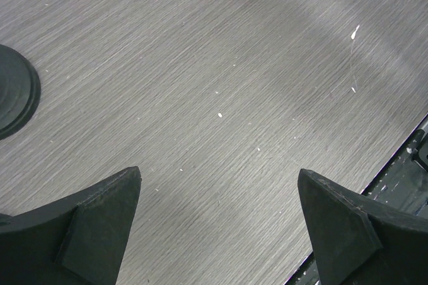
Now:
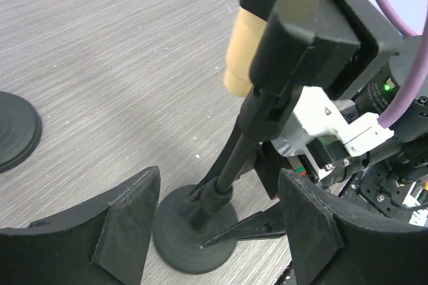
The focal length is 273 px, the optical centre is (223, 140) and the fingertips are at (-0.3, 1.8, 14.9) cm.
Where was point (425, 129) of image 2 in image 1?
out of view
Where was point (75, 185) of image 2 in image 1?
[83, 151]
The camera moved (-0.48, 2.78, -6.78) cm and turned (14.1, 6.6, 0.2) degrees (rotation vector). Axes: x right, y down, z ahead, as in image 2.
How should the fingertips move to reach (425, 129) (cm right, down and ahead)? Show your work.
Same point in image 1: out of view, so can't triangulate
Depth by eye ≈ 18.4 cm
Right of the camera ≈ 13.8 cm
Down from the camera ≈ -0.8 cm
Offset = (right, down, depth) - fingertips = (13.8, -0.8, 18.4) - (-0.3, 1.8, 14.9) = (14.1, -2.6, 3.5) cm
Between the fingers? no
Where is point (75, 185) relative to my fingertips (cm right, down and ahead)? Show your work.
Same point in image 1: (83, 151)
Lens distortion: small
Without the rotation = (83, 151) rotated by (-14.1, -6.6, -0.2) degrees = (33, 224)
Shift in x = 33 - 75 = -42 px
Pixels from centre = 33 - 223 = -190 px
Depth = (focal length · move right - pixels from centre · move ahead) / shift = (273 · (-0.48) - (-190) · (-6.78)) / (-42) = (-131.04 - 1288.2) / (-42) = -1419.24 / (-42) = 33.8 cm
Right of the camera = (x - centre x) · depth / focal length = (75 - 223) · 33.8 / 273 = -18.3 cm
Down from the camera = (y - centre y) · depth / focal length = (185 - 140) · 33.8 / 273 = 5.6 cm
Offset = (right, down, depth) - fingertips = (-18.3, 5.6, 33.8) - (-0.3, 1.8, 14.9) = (-18.0, 3.8, 18.9) cm
Between the fingers? no
